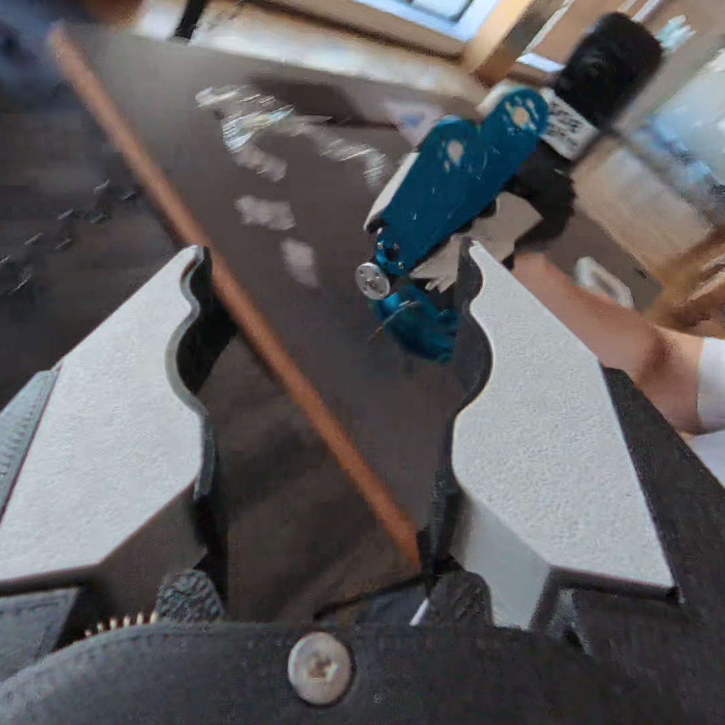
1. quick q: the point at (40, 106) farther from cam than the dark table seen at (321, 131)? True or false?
True.
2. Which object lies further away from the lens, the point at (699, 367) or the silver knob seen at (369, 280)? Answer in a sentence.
Depth comparison of the point at (699, 367) and the silver knob seen at (369, 280): the farther is the point at (699, 367).
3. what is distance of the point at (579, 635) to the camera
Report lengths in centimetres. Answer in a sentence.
Seen from the camera, the point at (579, 635) lies at a depth of 6.2 centimetres.
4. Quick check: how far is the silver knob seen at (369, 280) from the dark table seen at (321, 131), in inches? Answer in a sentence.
A straight line from the silver knob seen at (369, 280) to the dark table seen at (321, 131) would be 25.6 inches long.
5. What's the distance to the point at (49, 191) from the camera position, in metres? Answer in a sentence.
The distance between the lens and the point at (49, 191) is 1.781 metres.
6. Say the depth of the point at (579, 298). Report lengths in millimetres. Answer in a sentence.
The distance from the camera to the point at (579, 298) is 517 millimetres.
